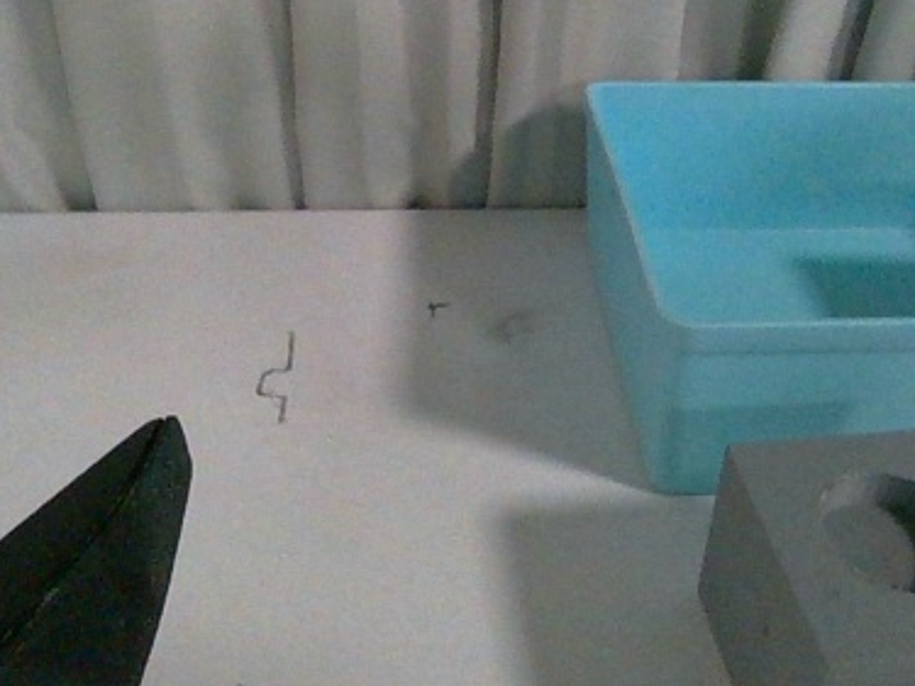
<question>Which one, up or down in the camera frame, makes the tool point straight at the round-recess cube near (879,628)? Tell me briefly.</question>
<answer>That's a move down.</answer>
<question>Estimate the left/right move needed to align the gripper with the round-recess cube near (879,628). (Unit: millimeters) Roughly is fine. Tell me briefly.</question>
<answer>Looks like 109 mm to the right.</answer>
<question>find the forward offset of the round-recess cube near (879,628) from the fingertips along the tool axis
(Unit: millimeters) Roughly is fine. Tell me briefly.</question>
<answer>Still 107 mm.</answer>
